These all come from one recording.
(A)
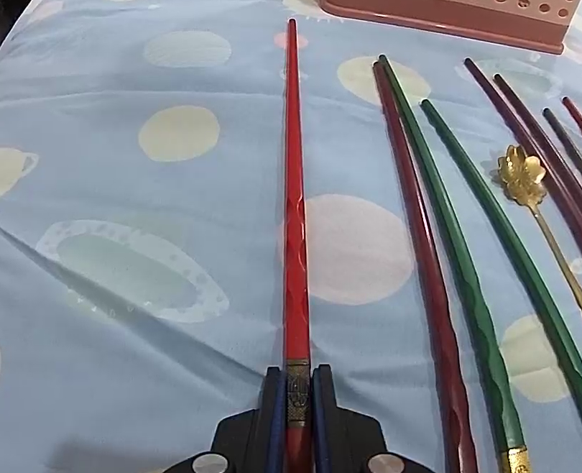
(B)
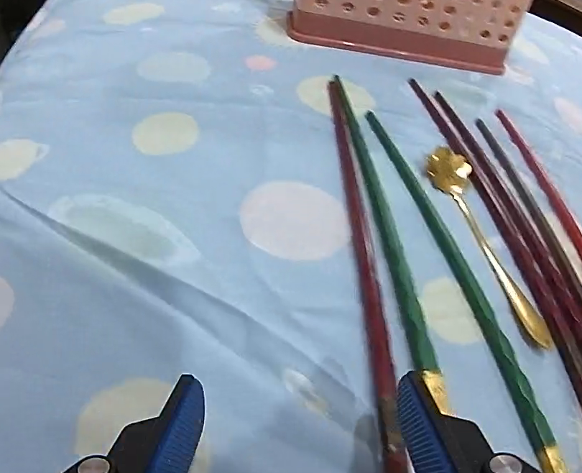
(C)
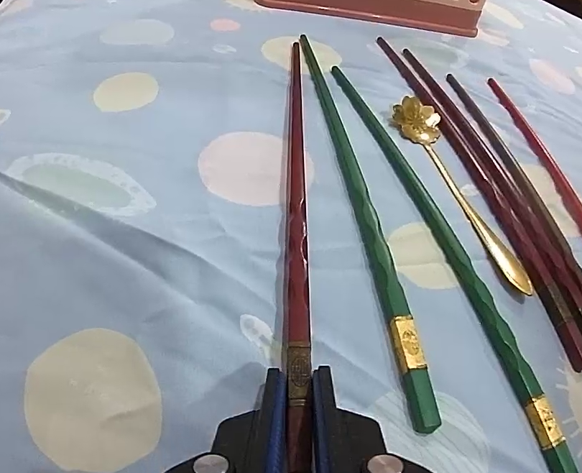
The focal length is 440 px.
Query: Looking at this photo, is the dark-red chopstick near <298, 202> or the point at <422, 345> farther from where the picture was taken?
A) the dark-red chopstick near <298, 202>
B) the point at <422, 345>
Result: A
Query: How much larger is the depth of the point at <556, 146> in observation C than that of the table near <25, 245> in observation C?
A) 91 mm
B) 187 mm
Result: A
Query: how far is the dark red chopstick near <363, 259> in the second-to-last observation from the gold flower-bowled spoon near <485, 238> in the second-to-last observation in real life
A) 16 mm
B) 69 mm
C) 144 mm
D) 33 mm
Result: B
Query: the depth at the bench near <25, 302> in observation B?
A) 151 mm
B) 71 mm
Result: A
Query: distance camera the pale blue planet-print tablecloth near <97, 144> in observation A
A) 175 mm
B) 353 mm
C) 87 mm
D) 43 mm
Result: A
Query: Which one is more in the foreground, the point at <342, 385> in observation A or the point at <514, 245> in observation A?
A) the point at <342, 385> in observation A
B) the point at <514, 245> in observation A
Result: A
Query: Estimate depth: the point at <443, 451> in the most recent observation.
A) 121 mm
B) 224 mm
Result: A
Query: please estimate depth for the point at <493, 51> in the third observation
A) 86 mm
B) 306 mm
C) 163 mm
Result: B
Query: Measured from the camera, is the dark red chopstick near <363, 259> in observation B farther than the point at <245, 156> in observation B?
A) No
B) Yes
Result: A
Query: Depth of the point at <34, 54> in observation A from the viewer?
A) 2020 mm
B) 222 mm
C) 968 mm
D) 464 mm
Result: B
